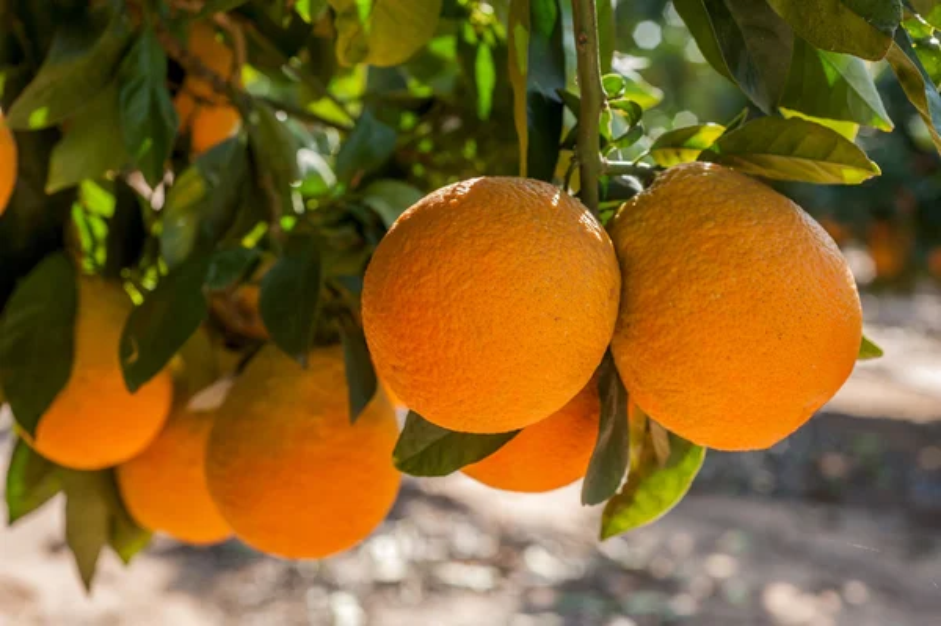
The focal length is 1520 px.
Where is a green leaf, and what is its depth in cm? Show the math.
Location: (792, 152)
Endpoints: (712, 145), (877, 167)
Span in the image = √((877 − 712)² + (167 − 145)²) = 166 px
Real span ≈ 5.0 cm
Distance = focal length × real span / span in the image = 1520 × 5.0 / 166 = 45.8 cm
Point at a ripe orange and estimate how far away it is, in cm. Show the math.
Location: (731, 308)
Endpoints: (678, 167), (778, 440)
Span in the image = √((778 − 678)² + (440 − 167)²) = 291 px
Real span ≈ 8.4 cm
Distance = focal length × real span / span in the image = 1520 × 8.4 / 291 = 43.9 cm
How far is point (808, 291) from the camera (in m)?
0.434
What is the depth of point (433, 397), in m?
0.430
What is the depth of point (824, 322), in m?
0.435
